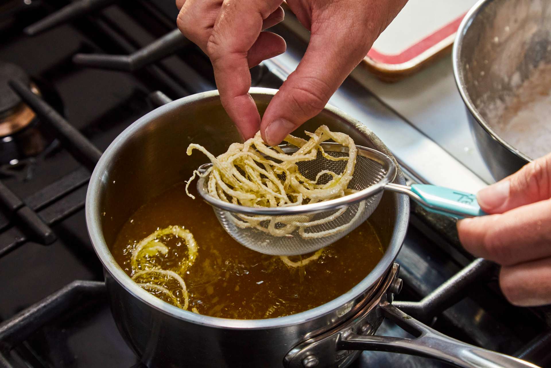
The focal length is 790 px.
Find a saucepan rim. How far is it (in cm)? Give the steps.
Pixel: (207, 319)
Edges: (86, 198), (383, 275)
Size in pixels = sqrt((383 - 86)**2 + (275 - 198)**2) = 307 px
Physical size ~ 16.5 cm
Distance = focal length * physical size / size in pixels = 790 * 16.5 / 307 = 42.5 cm
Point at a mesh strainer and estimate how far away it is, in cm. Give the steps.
Pixel: (325, 213)
Edges: (221, 224), (473, 196)
Size in pixels = sqrt((473 - 221)**2 + (224 - 196)**2) = 254 px
Physical size ~ 15.2 cm
Distance = focal length * physical size / size in pixels = 790 * 15.2 / 254 = 47.3 cm
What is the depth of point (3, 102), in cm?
61.5
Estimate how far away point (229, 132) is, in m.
0.555
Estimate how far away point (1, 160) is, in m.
0.595
